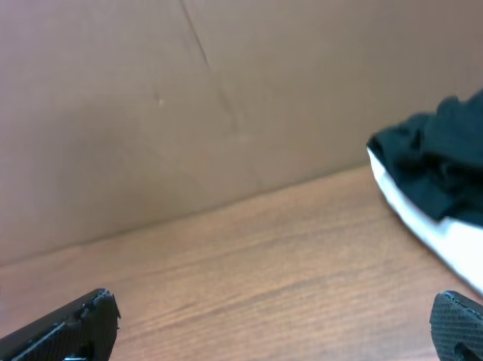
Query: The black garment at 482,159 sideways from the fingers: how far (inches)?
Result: right: 7.3
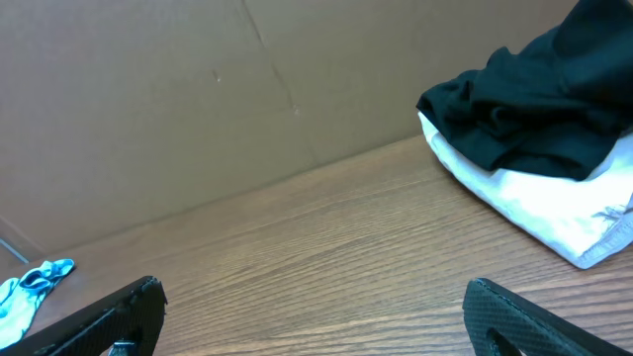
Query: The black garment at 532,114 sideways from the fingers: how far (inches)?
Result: right: 7.6
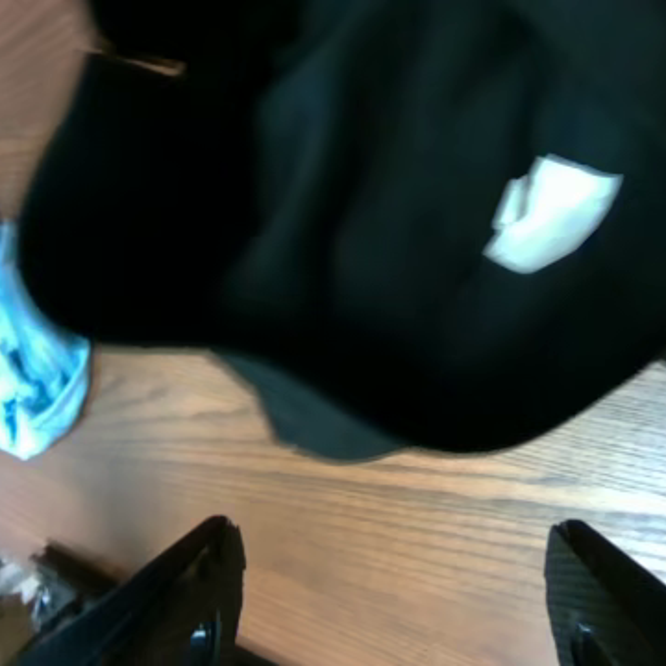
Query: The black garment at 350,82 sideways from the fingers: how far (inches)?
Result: left: 0.6
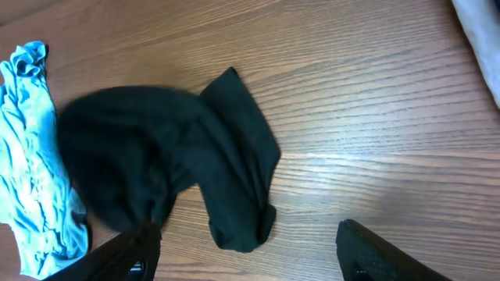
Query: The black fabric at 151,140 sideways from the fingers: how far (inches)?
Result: left: 6.4
